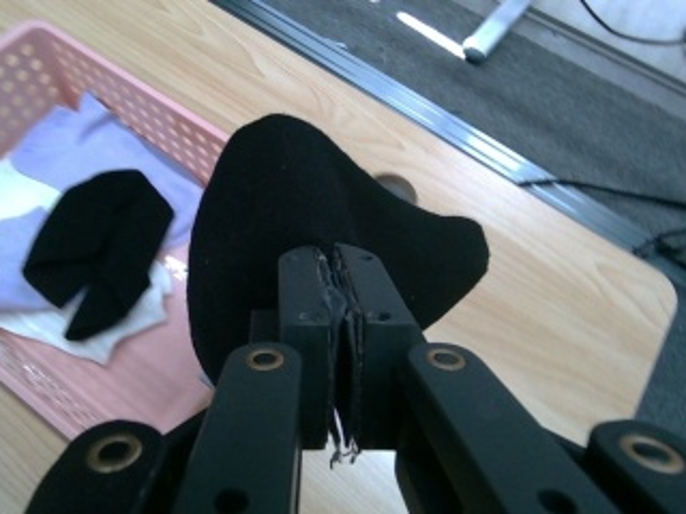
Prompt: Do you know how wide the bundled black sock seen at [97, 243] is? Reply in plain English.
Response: My estimate is 11.7 centimeters.

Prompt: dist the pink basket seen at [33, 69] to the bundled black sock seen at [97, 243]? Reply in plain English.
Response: I'd say 16.3 centimeters.

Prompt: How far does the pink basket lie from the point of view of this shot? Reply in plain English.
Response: 38.3 centimeters.

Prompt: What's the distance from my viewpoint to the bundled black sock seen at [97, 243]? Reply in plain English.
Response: I'd estimate 35.1 centimeters.

